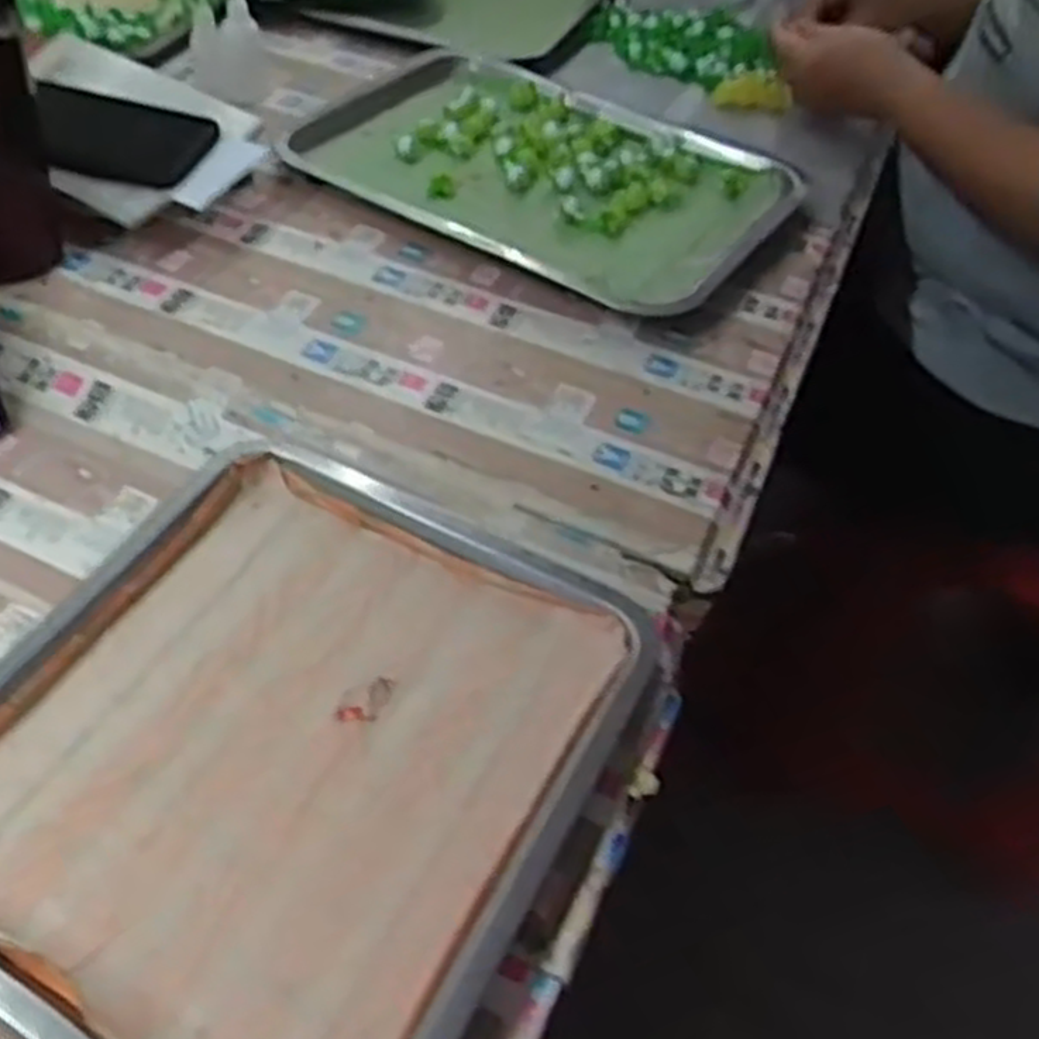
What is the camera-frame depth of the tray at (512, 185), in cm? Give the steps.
Edges: (333, 108), (752, 256)
True size across the view ≈ 33.6 cm
Apparent size = √((752 − 333)² + (256 − 108)²) = 444 px
Focal length ≈ 1070 px
Distance = focal length × true size / apparent size = 1070 × 33.6 / 444 = 81.0 cm
